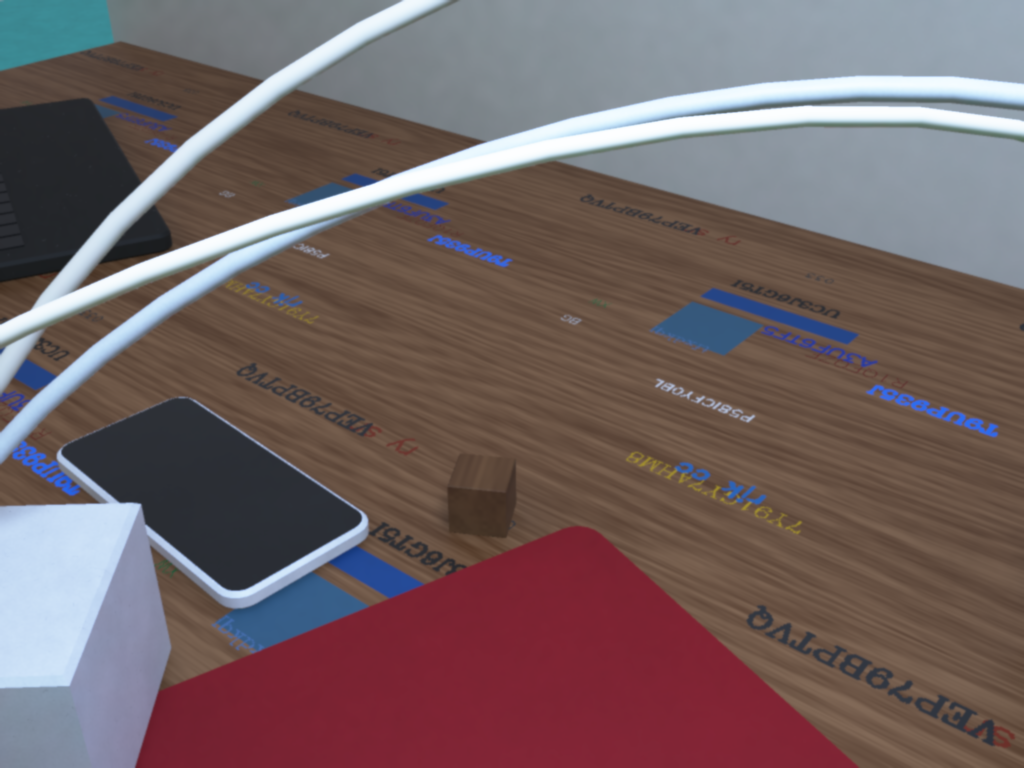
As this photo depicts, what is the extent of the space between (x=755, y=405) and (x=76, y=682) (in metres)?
0.34

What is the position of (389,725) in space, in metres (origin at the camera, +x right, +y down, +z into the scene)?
(-0.040, 0.112, 0.386)

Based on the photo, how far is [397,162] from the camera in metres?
0.84

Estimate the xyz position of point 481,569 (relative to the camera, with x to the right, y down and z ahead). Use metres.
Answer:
(-0.012, 0.072, 0.453)

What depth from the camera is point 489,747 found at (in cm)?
37.8

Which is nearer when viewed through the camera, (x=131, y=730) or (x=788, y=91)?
(x=788, y=91)

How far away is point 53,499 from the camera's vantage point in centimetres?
49.5

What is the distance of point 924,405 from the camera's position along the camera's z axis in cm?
55.4

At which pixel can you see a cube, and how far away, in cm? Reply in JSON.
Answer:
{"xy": [482, 495], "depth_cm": 46.1}

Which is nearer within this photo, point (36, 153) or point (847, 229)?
point (847, 229)

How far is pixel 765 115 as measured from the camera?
9.69 inches

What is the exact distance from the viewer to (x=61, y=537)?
36.4 cm

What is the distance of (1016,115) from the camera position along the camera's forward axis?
24.51 inches

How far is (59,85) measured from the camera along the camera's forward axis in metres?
1.00

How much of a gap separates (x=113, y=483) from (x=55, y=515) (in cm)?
11.8

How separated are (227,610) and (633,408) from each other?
214 mm

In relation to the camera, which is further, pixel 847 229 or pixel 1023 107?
pixel 847 229

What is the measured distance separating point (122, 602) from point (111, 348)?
0.08 meters
